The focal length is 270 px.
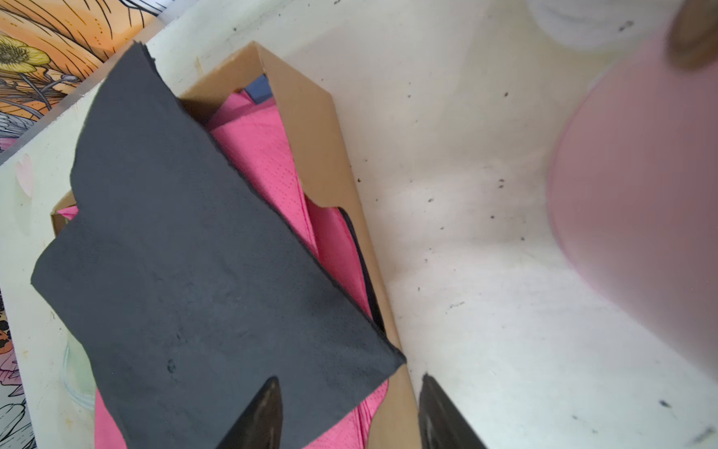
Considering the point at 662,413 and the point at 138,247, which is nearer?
the point at 662,413

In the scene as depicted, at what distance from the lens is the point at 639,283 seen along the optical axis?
0.11 metres

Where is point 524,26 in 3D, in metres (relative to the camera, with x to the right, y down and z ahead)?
(0.070, -0.079, 0.121)

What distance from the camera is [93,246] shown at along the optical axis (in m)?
0.17

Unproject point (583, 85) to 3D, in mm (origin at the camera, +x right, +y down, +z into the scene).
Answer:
(89, -51, 113)

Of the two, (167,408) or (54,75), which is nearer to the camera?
(167,408)

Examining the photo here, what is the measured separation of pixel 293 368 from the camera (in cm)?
12.0

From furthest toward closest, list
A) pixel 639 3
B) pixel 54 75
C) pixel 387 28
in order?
pixel 54 75
pixel 387 28
pixel 639 3

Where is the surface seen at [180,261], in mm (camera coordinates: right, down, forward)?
(-95, 18, 142)

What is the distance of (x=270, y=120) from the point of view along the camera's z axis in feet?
0.38

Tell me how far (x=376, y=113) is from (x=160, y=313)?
16.7 cm

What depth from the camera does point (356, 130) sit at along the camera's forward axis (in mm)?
154

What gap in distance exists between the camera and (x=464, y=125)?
133 millimetres

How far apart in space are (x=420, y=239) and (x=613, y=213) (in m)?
0.08

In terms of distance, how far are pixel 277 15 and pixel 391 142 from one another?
10.7cm

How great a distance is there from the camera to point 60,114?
1.006 feet

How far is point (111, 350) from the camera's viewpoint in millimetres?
177

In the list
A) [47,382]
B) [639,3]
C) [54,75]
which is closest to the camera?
[639,3]

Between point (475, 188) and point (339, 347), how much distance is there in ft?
0.30

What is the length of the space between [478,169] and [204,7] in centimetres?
21.6

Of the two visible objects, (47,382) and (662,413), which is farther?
(47,382)

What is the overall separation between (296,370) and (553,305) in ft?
0.39

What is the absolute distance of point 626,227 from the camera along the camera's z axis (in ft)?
0.35
